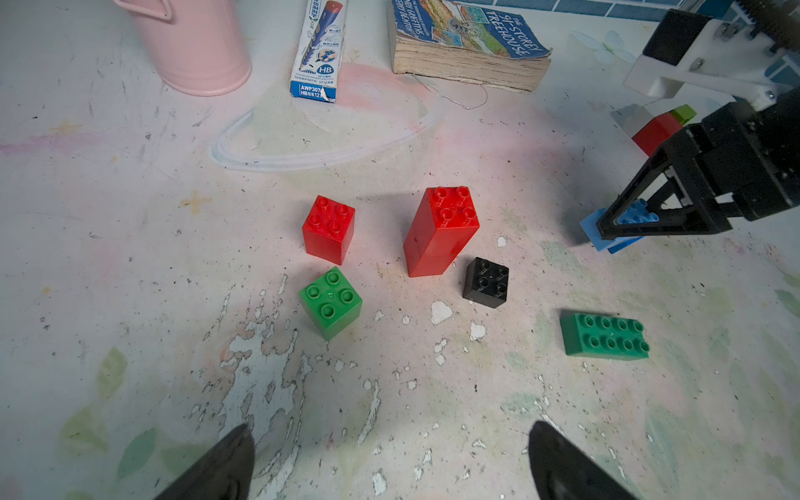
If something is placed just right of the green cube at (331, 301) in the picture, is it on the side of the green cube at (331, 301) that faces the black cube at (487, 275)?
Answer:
yes
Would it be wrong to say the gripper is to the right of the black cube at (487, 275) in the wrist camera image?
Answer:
yes
